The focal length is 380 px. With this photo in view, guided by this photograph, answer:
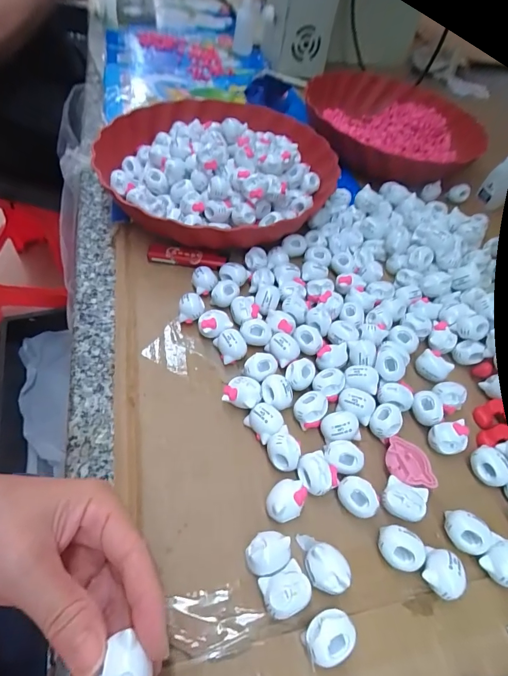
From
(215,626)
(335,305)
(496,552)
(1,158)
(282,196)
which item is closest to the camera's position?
(215,626)

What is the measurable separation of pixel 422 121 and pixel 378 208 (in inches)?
9.67

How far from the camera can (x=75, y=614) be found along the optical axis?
16.4 cm

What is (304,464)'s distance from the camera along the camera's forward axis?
24.8cm

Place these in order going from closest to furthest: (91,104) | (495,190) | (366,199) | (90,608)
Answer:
(90,608), (366,199), (495,190), (91,104)

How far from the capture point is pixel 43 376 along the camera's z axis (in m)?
1.05

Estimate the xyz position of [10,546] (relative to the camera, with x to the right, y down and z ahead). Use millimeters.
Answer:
(-105, 90, 166)

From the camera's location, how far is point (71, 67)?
0.80 meters

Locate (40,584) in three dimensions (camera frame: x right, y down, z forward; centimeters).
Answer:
(-9.0, 10.4, 16.2)

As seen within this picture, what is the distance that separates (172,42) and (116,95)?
192 millimetres

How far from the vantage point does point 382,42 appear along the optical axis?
739 mm

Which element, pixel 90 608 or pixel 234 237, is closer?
pixel 90 608

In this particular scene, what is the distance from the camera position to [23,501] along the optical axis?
0.18m

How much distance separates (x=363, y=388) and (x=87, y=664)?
0.22 m

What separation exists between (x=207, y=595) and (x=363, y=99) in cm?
64.4

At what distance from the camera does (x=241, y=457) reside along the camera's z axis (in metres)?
0.26

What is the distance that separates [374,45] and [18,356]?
1074mm

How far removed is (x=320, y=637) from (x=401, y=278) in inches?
11.56

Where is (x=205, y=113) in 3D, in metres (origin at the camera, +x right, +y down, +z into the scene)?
(-0.056, -0.260, 0.446)

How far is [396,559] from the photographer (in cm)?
22.3

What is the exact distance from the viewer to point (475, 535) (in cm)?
23.1

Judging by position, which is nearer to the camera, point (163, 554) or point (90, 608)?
point (90, 608)
